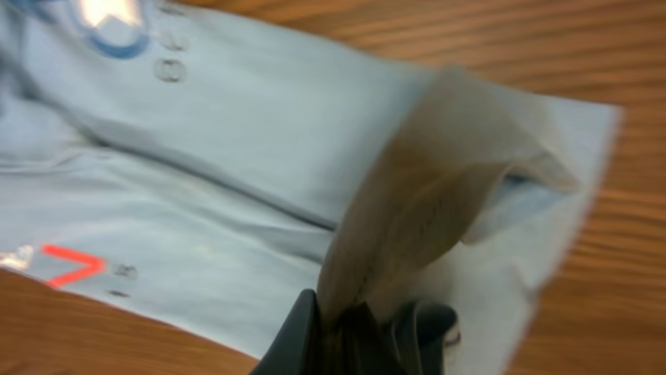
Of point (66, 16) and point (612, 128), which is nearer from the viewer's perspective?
point (612, 128)

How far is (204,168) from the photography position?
22.3cm

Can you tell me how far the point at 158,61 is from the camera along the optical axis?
0.218 meters

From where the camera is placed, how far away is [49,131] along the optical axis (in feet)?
0.764

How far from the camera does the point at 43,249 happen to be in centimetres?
25.8

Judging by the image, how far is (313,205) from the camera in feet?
0.695

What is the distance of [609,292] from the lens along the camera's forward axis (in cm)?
18.5

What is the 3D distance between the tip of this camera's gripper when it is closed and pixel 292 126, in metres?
0.135

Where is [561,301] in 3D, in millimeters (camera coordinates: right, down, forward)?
(132, 66, 191)

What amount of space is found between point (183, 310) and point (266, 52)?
0.188 m

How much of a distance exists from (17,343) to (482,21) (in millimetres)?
421

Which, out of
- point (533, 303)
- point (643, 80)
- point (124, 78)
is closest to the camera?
point (643, 80)

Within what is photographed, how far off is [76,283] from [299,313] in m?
0.267

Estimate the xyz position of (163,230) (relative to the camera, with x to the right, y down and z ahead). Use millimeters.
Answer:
(-116, 31, 236)

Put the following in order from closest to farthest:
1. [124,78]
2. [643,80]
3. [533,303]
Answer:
[643,80] → [533,303] → [124,78]

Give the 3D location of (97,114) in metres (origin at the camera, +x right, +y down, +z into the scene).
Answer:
(-0.161, -0.050, 0.232)

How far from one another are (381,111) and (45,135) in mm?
232

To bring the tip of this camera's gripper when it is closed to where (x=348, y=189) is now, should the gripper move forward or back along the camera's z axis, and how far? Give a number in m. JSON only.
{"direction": "forward", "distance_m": 0.111}

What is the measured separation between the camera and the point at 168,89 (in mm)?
220

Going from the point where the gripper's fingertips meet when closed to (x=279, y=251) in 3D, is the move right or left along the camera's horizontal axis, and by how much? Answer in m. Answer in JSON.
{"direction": "left", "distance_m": 0.033}

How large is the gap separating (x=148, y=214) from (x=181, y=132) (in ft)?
0.208

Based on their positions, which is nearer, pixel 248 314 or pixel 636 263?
pixel 636 263

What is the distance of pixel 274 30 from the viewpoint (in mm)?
201

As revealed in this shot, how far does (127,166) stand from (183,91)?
0.066m

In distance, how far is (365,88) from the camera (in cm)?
19.5

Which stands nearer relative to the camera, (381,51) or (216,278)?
(381,51)

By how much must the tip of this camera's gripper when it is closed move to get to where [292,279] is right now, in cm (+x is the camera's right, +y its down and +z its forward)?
(-2.4, 2.7, 12.7)
